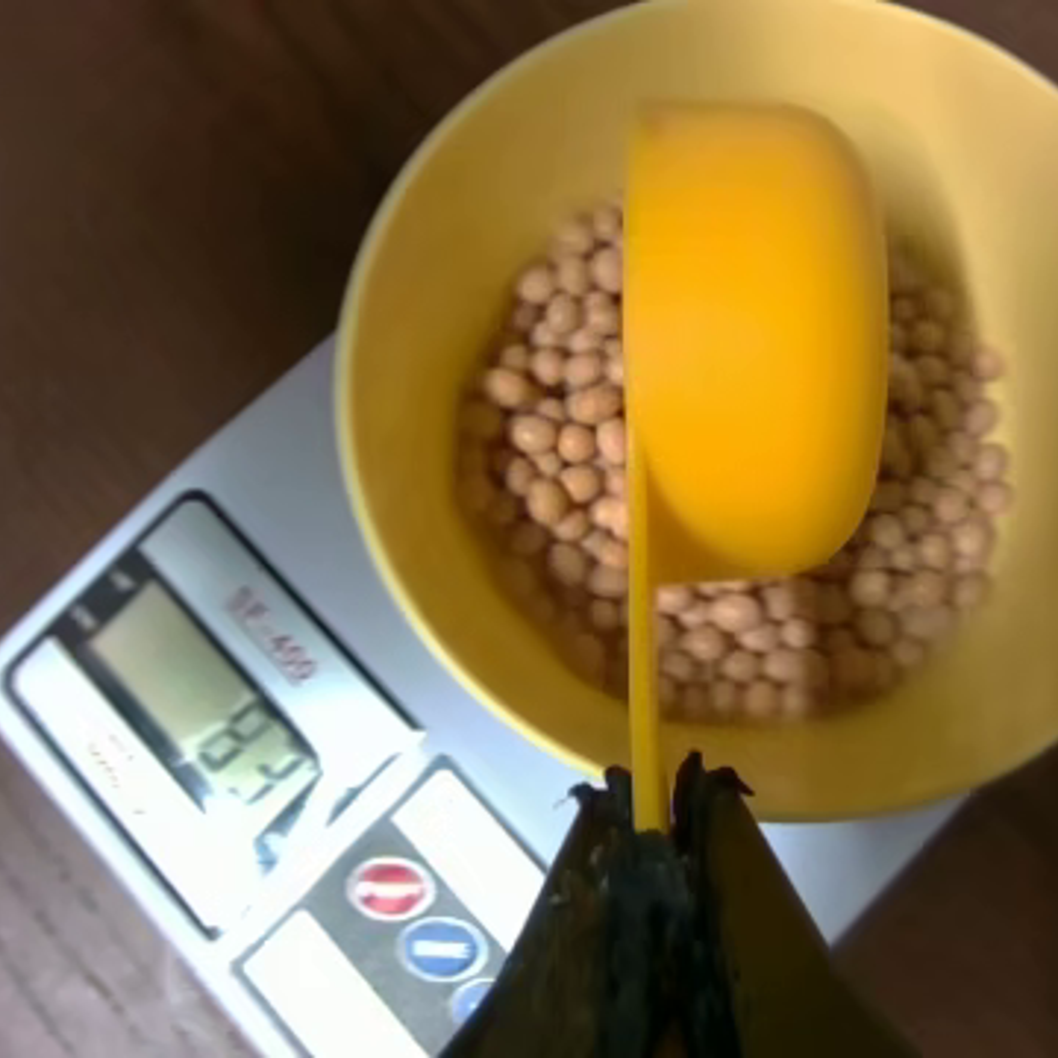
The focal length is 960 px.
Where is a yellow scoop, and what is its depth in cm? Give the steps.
Location: (753, 289)
Endpoints: (630, 465), (877, 465)
Apparent size = 877 - 630 = 247 px
Actual size ≈ 2.9 cm
Distance = focal length · actual size / apparent size = 960 · 2.9 / 247 = 11.3 cm
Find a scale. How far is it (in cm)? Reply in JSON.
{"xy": [324, 818], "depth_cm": 17.6}
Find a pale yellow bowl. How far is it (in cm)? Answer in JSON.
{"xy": [1024, 204], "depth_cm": 14.0}
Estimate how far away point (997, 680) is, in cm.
13.7
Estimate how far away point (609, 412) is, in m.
0.160
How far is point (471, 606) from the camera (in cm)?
13.8
